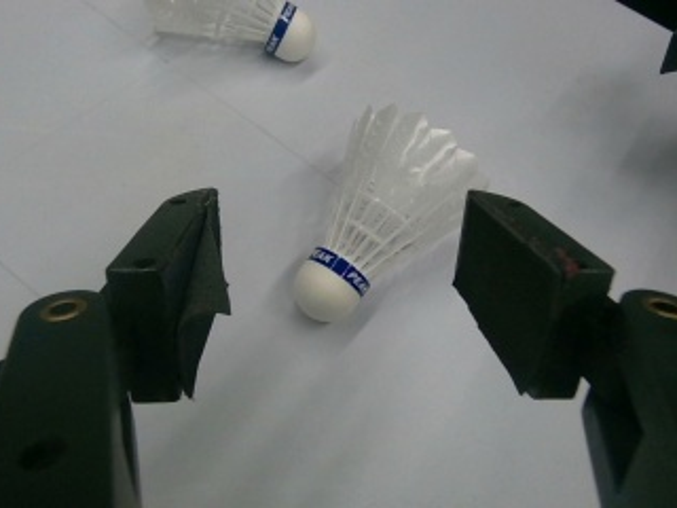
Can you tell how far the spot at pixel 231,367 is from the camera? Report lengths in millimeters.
Its depth is about 168 millimeters.

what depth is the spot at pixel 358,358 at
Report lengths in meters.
I'd estimate 0.180 meters.

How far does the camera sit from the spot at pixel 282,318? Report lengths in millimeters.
I'd say 181 millimeters.

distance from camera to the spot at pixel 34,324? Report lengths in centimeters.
Depth: 6.8 centimeters.

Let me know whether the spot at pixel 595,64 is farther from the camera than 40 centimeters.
nope

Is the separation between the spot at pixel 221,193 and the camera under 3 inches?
nope

